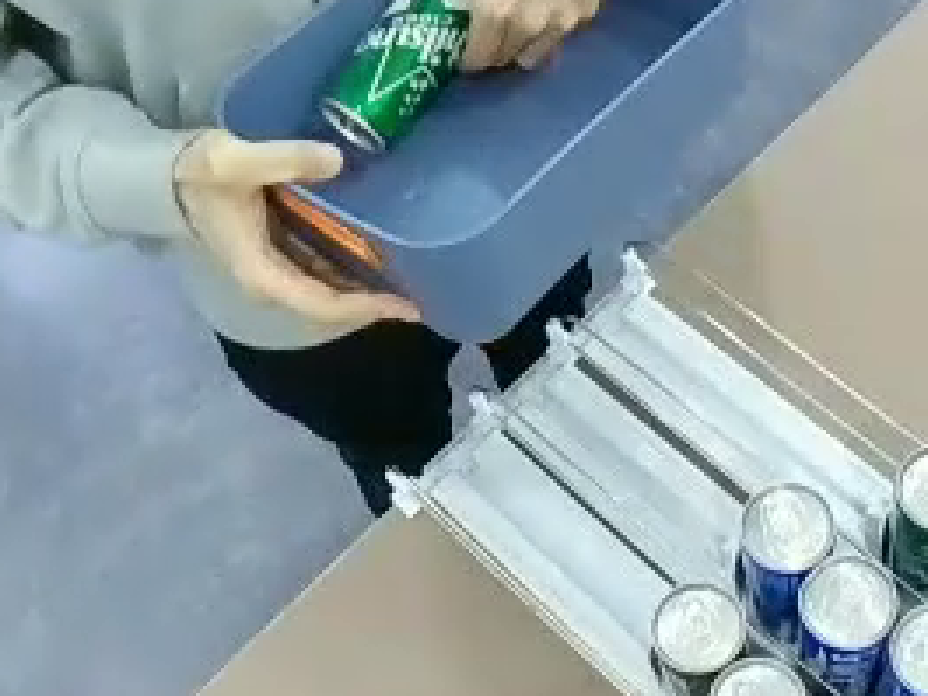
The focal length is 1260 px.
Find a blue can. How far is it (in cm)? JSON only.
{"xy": [852, 599], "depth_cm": 63.5}
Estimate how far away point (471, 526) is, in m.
0.833
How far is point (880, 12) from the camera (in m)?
2.215
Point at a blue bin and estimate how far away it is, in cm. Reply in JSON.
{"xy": [618, 127], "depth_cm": 63.6}
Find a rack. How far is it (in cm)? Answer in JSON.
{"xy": [597, 484], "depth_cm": 83.6}
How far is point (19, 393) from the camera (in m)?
2.025
